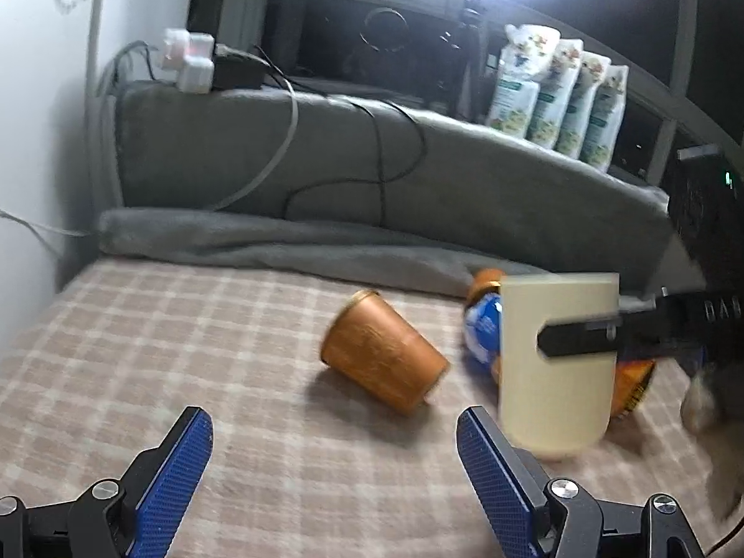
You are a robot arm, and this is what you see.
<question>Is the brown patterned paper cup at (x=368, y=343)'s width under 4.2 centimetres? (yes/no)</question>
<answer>No</answer>
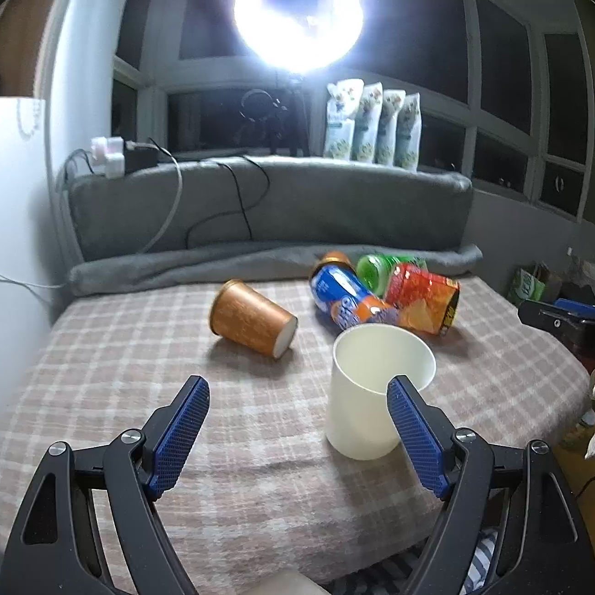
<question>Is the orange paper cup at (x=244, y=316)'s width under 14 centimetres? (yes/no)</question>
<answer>Yes</answer>
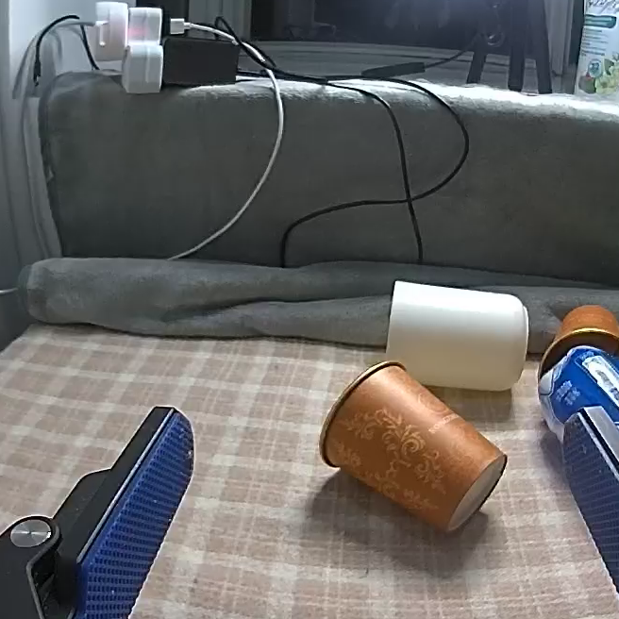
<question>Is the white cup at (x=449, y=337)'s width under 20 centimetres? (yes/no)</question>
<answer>Yes</answer>
